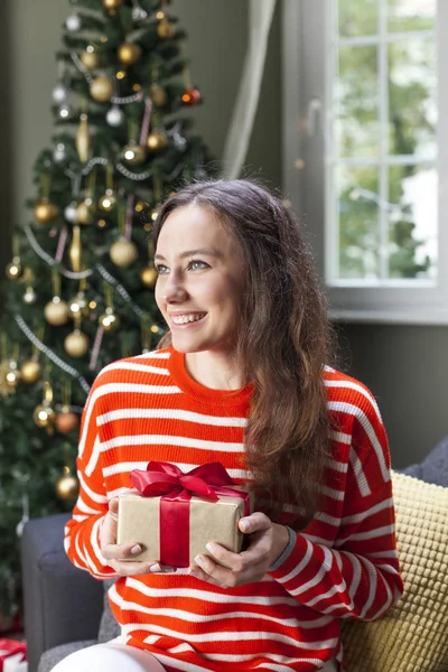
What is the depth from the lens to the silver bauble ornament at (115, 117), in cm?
268.2
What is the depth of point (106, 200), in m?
2.637
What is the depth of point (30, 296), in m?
2.748
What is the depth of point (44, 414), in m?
2.727
